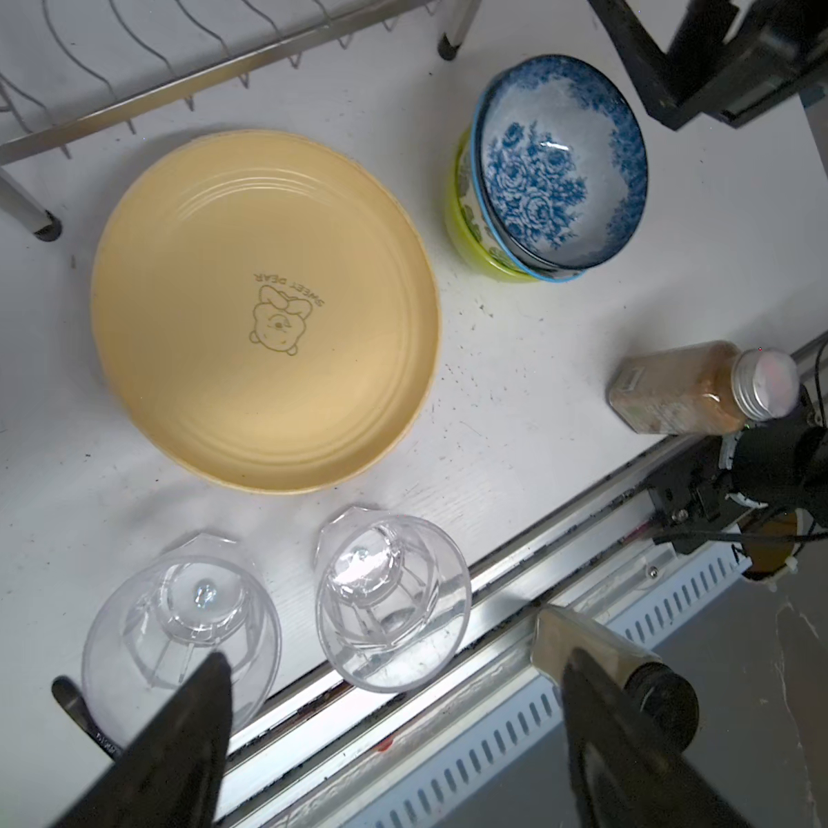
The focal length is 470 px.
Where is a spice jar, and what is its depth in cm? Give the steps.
Pixel: (698, 389)
Edge pixels: (704, 343), (704, 433)
Size in pixels = 433 - 343 = 90 px
Real size ≈ 5.9 cm
Depth = focal length × real size / size in pixels = 470 × 5.9 / 90 = 30.8 cm
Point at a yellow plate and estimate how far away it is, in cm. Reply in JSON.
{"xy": [266, 294], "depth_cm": 29.2}
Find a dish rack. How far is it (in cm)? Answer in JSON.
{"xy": [59, 67], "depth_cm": 28.9}
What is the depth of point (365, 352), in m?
0.31
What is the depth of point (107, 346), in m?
0.24
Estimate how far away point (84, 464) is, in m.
0.28
